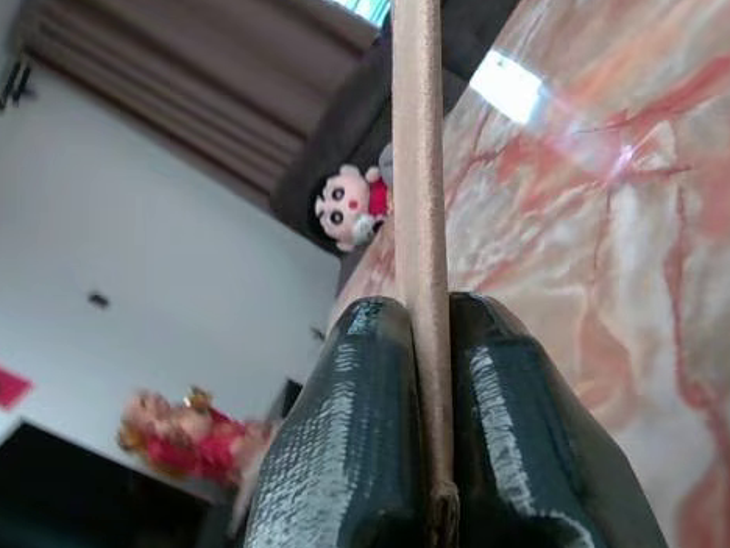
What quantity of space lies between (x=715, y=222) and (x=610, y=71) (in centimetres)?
21.0

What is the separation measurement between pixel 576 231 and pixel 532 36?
0.398m

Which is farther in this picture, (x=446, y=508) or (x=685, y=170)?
(x=685, y=170)

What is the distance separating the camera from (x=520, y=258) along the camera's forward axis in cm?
39.8

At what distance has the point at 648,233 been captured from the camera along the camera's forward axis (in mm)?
279

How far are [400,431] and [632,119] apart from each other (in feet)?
1.108

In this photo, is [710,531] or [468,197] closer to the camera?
[710,531]

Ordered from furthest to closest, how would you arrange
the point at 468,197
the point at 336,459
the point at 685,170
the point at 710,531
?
1. the point at 468,197
2. the point at 685,170
3. the point at 710,531
4. the point at 336,459

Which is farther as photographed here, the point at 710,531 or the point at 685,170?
the point at 685,170

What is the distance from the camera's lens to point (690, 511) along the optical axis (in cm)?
18.6

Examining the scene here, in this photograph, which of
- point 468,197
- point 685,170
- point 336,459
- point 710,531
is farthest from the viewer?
point 468,197

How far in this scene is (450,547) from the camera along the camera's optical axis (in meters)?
0.067

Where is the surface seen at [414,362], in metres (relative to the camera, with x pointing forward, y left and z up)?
(0.077, -0.006, -0.011)

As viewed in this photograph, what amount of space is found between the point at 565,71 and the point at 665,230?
0.903 feet

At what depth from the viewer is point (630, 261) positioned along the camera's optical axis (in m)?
0.281

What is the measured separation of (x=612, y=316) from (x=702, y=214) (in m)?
0.055

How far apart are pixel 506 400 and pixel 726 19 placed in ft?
1.074

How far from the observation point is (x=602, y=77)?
422 millimetres

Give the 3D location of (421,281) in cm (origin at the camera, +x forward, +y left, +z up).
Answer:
(8.1, -0.7, -0.1)

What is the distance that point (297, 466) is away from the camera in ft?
0.198

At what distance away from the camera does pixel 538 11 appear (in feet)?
2.273

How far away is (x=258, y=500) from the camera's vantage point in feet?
0.203

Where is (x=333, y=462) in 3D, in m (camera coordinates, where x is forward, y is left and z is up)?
(0.059, 0.003, -0.017)
